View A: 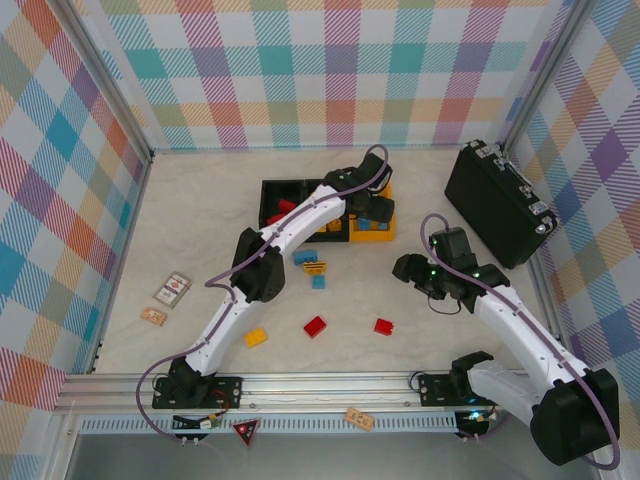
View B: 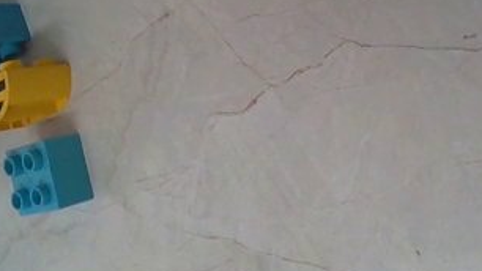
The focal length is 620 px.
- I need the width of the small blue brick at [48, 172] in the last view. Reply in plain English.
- About 1.4 inches.
